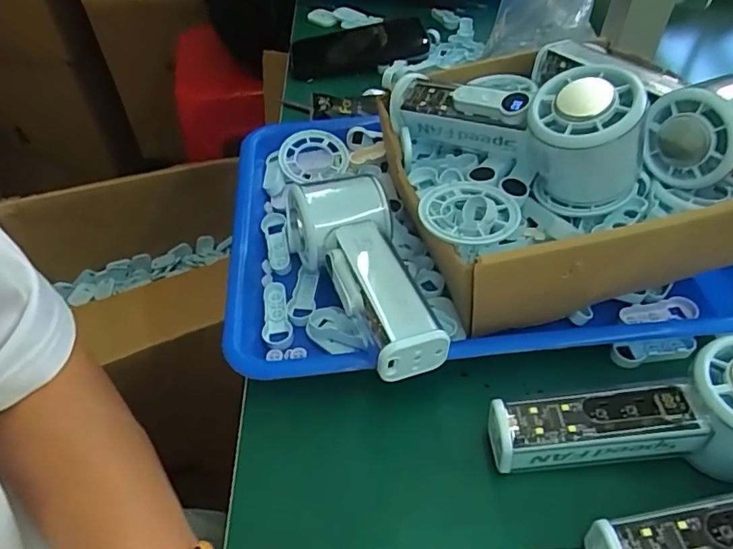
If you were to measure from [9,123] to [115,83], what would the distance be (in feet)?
0.970

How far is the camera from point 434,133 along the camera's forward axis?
36.3cm

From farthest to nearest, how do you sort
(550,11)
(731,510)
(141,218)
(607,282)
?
(141,218)
(550,11)
(607,282)
(731,510)

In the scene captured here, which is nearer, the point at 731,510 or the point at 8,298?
the point at 731,510

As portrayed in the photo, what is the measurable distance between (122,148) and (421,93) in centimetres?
125.8

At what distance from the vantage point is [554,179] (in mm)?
334

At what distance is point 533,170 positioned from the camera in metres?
0.336

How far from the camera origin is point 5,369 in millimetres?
263

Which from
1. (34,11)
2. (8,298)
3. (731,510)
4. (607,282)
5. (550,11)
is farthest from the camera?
(34,11)

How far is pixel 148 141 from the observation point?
4.533ft

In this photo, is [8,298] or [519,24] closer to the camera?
[8,298]

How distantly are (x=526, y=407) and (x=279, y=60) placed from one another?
2.130ft

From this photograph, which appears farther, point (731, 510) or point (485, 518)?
point (485, 518)

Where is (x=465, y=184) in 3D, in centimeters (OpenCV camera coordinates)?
(6.1, -5.6, 33.2)

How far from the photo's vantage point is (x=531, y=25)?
470 millimetres

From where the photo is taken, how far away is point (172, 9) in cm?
108.7

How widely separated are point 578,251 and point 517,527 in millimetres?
145

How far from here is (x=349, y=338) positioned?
33.2cm

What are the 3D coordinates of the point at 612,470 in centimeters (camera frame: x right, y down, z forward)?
(12.9, 10.3, 28.1)

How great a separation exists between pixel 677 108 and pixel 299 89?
1.263 ft

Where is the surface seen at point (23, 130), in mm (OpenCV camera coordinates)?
(-860, -362, 1348)

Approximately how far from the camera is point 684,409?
10.38 inches

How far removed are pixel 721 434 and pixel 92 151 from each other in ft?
4.912
